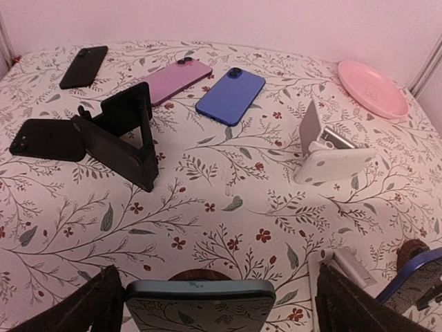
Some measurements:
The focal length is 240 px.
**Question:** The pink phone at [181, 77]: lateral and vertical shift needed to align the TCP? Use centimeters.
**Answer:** Left by 6.7 cm, up by 5.3 cm.

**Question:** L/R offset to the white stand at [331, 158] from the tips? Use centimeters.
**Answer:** Right by 12.8 cm.

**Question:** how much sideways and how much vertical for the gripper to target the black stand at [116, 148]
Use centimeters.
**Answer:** Left by 10.3 cm, up by 0.5 cm.

